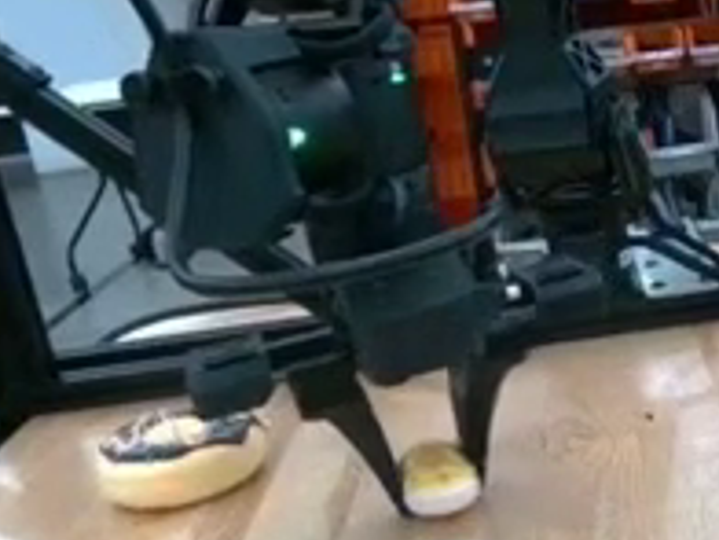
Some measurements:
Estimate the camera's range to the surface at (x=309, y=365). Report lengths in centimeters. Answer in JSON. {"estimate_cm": 51.4}
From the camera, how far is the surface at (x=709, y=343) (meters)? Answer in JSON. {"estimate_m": 0.693}
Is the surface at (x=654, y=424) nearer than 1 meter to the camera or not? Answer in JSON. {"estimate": true}
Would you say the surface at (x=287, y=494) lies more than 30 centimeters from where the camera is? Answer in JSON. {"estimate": true}
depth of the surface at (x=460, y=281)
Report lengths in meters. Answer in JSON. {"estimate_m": 0.467}
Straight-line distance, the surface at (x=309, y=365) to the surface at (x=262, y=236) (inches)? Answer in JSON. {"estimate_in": 3.8}
